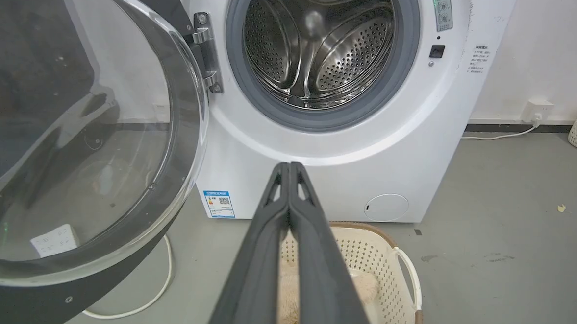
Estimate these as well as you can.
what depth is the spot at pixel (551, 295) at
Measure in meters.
0.511 m

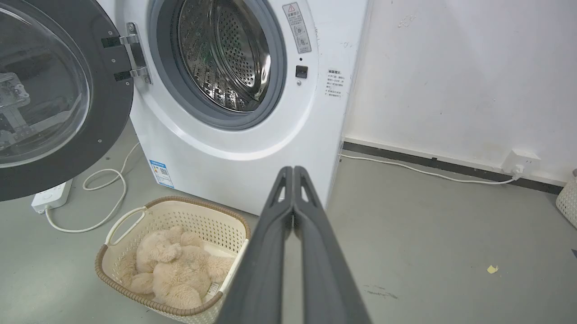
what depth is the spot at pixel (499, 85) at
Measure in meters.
0.737 m

